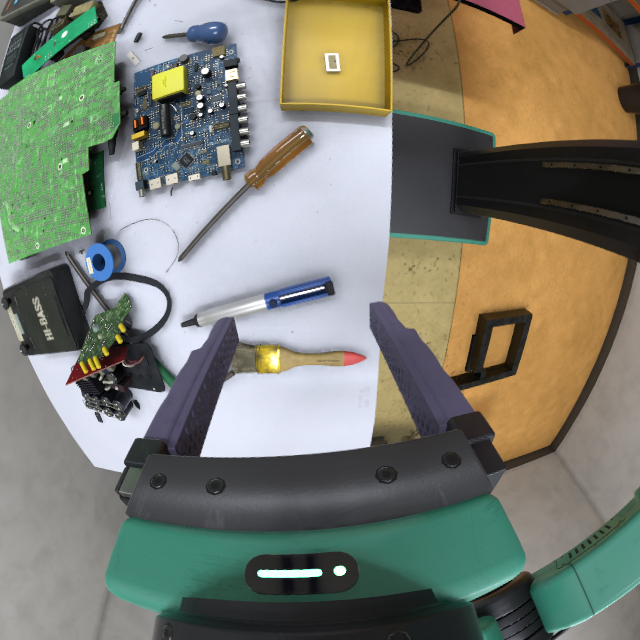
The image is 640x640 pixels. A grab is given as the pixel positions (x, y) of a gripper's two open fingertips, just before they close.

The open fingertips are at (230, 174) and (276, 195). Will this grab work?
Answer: No

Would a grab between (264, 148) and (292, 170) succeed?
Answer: Yes

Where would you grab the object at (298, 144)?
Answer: [[248, 158], [277, 187]]

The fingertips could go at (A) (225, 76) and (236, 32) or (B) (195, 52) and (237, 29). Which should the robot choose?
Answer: B

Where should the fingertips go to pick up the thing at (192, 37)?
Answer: [[198, 57], [214, 19]]

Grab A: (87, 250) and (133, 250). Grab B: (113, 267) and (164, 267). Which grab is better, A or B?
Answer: A

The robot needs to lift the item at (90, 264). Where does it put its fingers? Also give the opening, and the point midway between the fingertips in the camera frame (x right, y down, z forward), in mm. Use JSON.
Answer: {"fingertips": [[101, 232], [118, 282]], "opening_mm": 66, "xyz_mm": [-258, -76, 273]}

